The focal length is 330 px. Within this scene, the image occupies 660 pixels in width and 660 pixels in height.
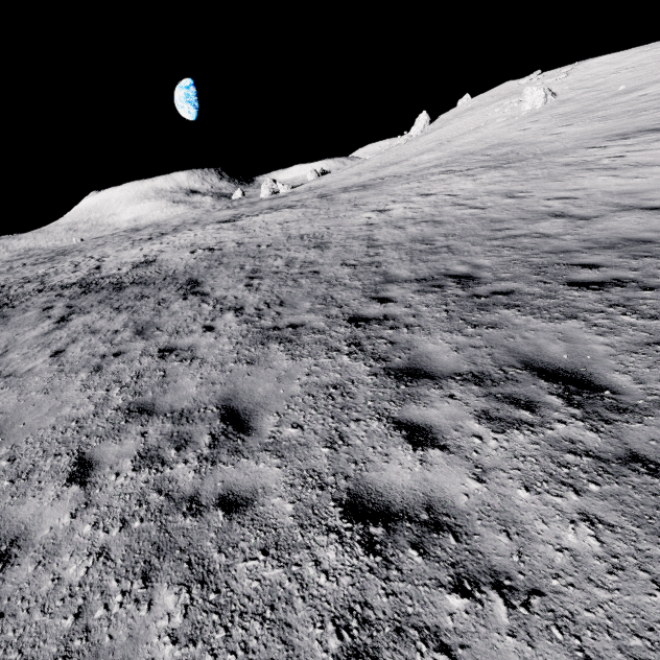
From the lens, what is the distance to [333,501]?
307 cm

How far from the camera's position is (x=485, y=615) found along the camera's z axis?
2.12 meters

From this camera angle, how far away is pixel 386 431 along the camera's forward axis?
3736mm

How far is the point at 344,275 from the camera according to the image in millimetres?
9633

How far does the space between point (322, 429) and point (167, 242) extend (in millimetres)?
28563

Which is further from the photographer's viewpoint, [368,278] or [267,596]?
[368,278]

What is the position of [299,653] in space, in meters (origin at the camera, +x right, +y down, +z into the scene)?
(-0.20, 2.06, 2.13)

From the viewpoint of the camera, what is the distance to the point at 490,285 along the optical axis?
6.87 m

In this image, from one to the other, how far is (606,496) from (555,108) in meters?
45.4

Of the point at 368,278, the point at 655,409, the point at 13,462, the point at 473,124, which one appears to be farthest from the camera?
the point at 473,124

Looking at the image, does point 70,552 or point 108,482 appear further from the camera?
point 108,482

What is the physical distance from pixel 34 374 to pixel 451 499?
29.1ft

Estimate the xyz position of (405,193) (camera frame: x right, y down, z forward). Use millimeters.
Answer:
(4746, -8576, 20994)

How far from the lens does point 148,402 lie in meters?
5.33

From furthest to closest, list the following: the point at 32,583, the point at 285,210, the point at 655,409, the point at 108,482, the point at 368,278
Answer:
1. the point at 285,210
2. the point at 368,278
3. the point at 108,482
4. the point at 655,409
5. the point at 32,583

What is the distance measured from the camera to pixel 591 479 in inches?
110

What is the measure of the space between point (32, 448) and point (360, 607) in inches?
203

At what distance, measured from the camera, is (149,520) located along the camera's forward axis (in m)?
3.28

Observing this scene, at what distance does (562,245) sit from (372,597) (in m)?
8.77

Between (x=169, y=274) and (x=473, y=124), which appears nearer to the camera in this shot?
(x=169, y=274)

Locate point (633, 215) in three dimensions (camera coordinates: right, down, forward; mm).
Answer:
(8124, -3071, 8979)

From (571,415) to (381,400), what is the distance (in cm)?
200

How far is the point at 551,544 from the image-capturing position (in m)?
2.41
